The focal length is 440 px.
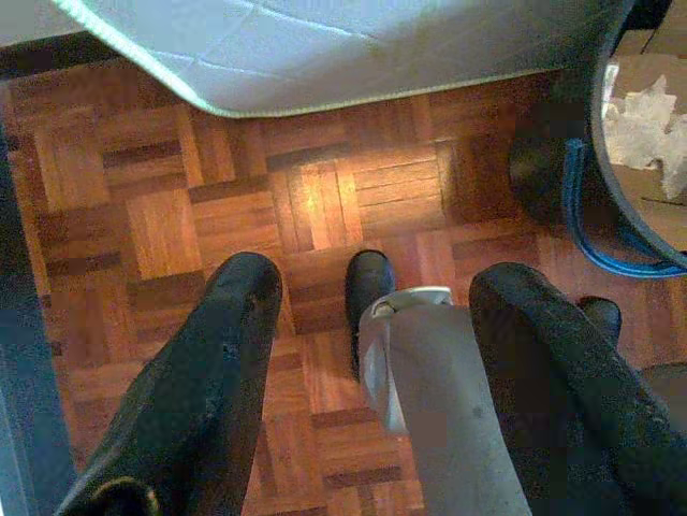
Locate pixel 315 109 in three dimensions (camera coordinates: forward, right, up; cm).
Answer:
(61.3, -4.2, 20.7)

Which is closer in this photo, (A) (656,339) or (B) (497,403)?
(B) (497,403)

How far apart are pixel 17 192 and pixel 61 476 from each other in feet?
1.46

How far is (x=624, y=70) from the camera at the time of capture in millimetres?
474

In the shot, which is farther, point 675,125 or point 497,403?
point 675,125

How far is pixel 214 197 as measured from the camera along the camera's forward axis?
645 millimetres

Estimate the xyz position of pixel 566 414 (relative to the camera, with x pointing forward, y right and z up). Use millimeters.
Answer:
(63, 32, -23)

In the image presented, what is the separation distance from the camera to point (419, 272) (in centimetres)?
63.9

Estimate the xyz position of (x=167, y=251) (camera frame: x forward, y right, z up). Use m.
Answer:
(0.657, -0.267, 0.008)

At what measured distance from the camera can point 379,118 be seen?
0.62 metres

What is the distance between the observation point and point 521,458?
0.08 metres

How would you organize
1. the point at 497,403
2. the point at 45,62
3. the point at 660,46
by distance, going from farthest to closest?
the point at 45,62
the point at 660,46
the point at 497,403

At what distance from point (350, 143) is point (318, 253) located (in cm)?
16.6

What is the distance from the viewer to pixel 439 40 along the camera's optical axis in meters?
0.44

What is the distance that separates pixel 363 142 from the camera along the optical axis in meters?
0.63

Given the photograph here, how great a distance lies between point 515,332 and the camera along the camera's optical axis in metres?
0.08

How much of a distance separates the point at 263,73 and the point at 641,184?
42.2 centimetres

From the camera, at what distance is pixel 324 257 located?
2.115ft

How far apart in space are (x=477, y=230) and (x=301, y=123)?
0.30 meters

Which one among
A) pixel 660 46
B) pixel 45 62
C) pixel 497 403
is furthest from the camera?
pixel 45 62

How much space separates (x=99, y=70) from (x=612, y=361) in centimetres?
75.4

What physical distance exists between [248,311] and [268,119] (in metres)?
0.60
